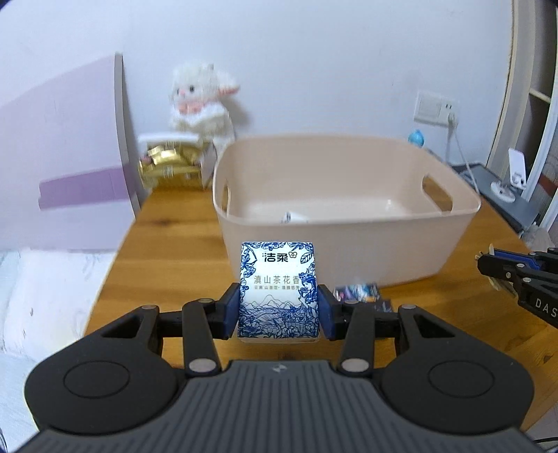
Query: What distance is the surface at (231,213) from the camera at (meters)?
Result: Around 0.324 m.
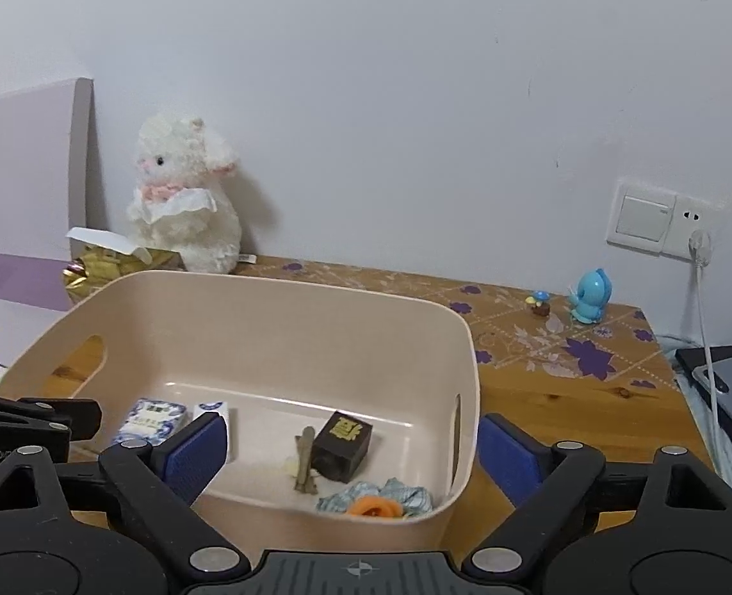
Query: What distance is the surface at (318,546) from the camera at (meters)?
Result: Around 0.200 m.
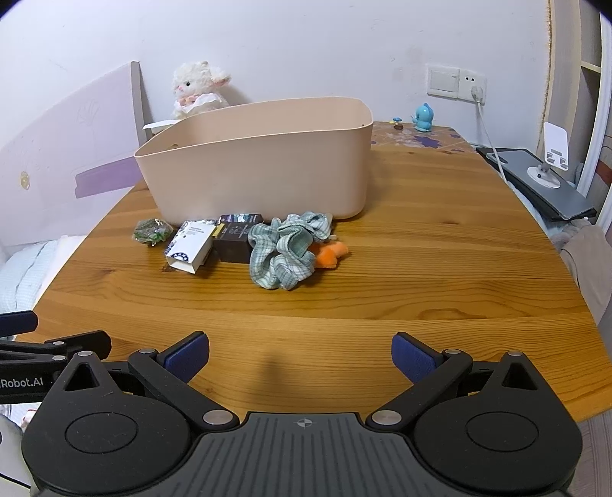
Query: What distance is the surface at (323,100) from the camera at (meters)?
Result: Around 0.392 m.
